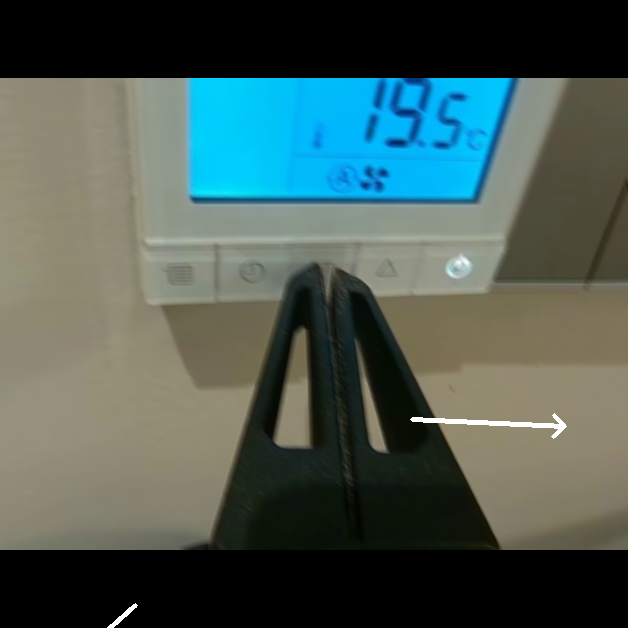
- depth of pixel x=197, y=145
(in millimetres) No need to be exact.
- Close to 101 mm.
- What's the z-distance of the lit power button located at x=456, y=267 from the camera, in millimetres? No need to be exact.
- 132 mm or so.
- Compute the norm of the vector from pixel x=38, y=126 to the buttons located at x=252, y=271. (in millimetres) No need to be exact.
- Best guess: 53 mm.
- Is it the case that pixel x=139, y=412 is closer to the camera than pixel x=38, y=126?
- no
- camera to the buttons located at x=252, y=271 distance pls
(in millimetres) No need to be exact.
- Somewhere near 120 mm.
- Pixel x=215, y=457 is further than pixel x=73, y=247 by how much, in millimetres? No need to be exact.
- It's 56 mm deeper.
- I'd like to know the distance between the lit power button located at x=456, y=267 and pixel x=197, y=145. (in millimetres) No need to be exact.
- Just about 67 mm.
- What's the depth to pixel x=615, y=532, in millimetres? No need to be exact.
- Looks like 280 mm.
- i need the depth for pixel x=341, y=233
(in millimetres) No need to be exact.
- Pixel x=341, y=233 sits about 120 mm away.
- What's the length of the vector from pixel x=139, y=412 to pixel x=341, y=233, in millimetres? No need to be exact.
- approx 86 mm
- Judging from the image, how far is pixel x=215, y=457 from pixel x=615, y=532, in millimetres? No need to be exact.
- Roughly 218 mm.
